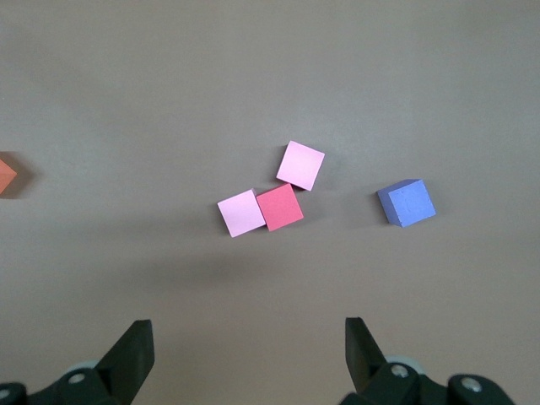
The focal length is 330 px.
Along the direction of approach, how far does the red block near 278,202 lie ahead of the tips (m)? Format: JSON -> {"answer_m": 0.358}
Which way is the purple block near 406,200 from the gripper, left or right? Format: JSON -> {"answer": "right"}
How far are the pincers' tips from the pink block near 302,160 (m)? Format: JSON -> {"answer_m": 0.375}
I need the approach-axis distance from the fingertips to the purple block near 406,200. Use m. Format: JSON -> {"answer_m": 0.355}
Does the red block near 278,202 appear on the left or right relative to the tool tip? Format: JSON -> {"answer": "right"}
